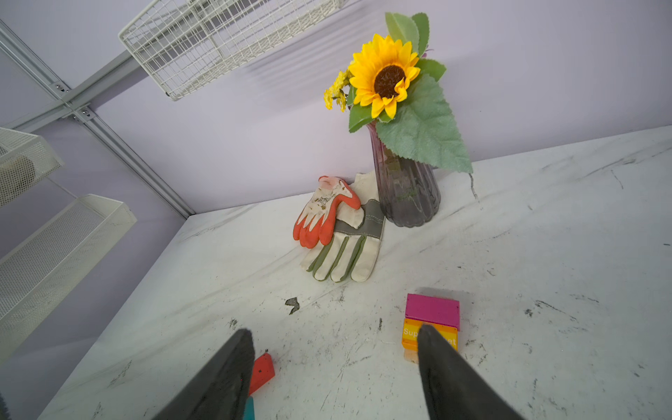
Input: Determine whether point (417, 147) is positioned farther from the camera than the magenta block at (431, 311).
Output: no
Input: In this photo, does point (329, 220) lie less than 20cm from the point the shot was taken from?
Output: no
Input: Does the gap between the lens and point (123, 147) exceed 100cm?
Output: no
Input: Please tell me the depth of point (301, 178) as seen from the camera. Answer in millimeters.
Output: ~615mm
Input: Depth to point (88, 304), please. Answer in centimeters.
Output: ~59cm
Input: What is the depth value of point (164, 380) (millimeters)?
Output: ~403mm
